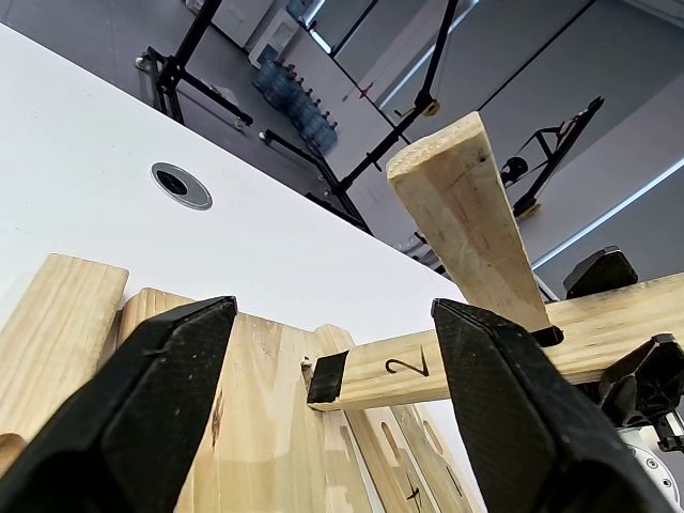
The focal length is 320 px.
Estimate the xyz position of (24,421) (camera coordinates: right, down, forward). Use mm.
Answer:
(-113, 51, 114)

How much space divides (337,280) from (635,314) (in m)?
0.323

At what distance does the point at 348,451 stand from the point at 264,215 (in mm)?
289

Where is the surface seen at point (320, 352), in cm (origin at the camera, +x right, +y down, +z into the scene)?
(-1.8, 5.9, 26.3)

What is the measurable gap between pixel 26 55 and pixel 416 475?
1.563 feet

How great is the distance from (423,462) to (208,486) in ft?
0.644

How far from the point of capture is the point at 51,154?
0.745ft

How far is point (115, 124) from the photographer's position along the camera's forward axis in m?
0.304

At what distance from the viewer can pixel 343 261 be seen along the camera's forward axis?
0.497 meters

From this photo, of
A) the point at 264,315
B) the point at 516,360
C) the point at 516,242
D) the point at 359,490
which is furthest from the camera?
the point at 264,315

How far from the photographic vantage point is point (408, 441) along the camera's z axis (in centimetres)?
27.9

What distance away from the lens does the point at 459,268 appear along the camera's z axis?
0.132 metres

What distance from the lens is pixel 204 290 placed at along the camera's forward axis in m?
0.251

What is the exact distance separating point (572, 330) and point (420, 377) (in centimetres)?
7.7

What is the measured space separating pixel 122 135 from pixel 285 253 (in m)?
0.189

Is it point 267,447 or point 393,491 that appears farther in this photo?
point 393,491

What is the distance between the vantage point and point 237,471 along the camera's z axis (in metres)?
0.154

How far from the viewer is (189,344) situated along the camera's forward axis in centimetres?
7.3

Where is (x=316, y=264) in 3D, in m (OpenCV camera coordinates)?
(-0.033, -0.020, 0.422)

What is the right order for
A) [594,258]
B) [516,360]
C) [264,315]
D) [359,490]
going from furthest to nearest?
[264,315], [359,490], [594,258], [516,360]

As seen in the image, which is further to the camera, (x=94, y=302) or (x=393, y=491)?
(x=393, y=491)

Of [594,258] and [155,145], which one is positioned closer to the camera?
[594,258]

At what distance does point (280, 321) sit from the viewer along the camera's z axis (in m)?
0.295
